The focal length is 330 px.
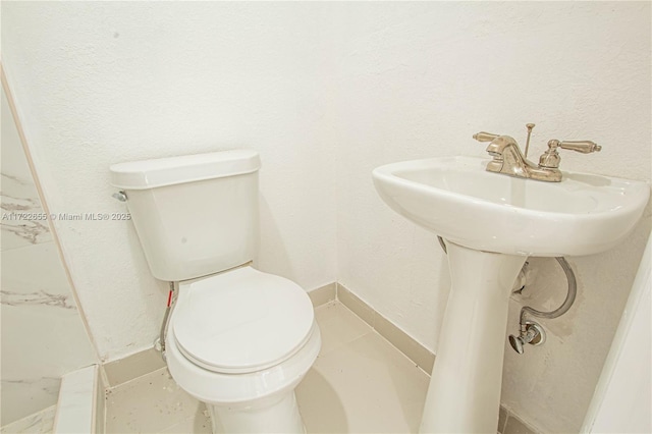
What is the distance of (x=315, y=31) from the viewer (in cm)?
118

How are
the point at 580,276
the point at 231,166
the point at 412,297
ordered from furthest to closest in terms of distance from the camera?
the point at 412,297 > the point at 231,166 > the point at 580,276

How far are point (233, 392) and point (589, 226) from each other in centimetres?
67

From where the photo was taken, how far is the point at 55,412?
1.01m

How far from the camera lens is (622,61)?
0.59 m

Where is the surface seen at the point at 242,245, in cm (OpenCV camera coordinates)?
(-26, 9, 104)

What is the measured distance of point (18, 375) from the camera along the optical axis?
97cm

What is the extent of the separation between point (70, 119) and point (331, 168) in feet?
2.80

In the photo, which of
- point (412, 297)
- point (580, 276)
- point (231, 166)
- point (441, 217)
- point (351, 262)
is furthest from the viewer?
point (351, 262)

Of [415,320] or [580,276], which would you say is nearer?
[580,276]

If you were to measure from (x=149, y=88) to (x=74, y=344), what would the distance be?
0.82 metres

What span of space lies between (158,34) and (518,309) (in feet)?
3.98

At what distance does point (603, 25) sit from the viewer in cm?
60

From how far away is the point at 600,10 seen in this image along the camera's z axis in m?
0.60

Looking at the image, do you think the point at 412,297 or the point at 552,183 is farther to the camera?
the point at 412,297

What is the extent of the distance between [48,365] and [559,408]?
142cm

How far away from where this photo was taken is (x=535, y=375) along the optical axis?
2.76 feet

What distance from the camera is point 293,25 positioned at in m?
1.13

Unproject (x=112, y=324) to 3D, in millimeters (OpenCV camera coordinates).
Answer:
(-701, 353, 1093)

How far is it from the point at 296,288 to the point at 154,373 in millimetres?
699

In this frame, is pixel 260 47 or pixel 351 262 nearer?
pixel 260 47

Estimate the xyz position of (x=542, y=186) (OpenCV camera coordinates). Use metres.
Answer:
(0.43, -0.06, 0.65)

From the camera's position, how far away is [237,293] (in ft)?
2.93
